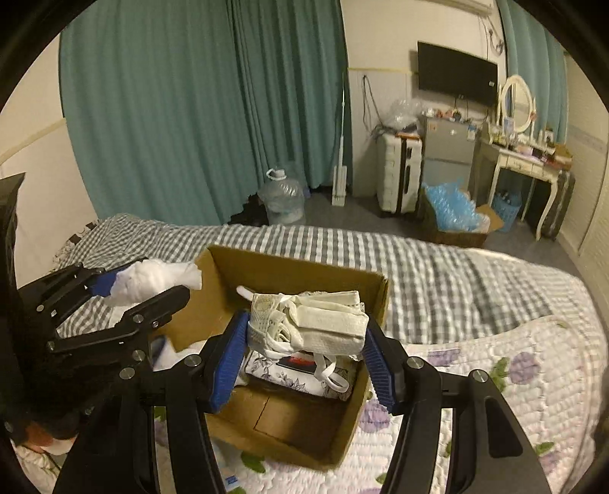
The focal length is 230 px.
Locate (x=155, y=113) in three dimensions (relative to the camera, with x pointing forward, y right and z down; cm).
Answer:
(86.2, -76.3, -73.4)

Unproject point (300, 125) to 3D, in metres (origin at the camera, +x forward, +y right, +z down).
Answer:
(1.790, -0.031, -1.110)

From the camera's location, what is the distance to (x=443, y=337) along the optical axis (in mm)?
257

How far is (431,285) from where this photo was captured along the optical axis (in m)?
0.326

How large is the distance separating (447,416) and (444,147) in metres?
1.585

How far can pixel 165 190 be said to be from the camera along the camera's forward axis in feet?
3.538

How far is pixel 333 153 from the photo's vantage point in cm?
186.1

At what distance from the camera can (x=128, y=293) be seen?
13.1cm

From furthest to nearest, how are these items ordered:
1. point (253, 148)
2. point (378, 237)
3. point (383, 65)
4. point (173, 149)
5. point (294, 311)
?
point (253, 148), point (383, 65), point (173, 149), point (378, 237), point (294, 311)

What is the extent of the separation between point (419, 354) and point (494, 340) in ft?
0.341

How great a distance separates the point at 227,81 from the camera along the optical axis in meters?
1.377

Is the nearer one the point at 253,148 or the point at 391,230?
the point at 391,230

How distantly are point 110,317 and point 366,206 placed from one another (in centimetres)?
184.2

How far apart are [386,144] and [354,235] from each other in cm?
122.8

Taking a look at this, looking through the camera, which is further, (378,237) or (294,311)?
(378,237)

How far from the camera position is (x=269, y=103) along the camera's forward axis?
168.1cm

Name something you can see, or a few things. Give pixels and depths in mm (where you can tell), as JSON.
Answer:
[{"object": "water jug", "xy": [284, 200]}, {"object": "dressing table", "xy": [522, 160]}, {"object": "white suitcase", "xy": [398, 177], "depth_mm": 1447}, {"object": "grey checked cover", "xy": [438, 266], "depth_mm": 352}, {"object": "floral quilt", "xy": [514, 380]}, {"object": "open cardboard box", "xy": [297, 266], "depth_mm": 243}]

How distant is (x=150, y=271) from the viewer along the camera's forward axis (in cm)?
13.7
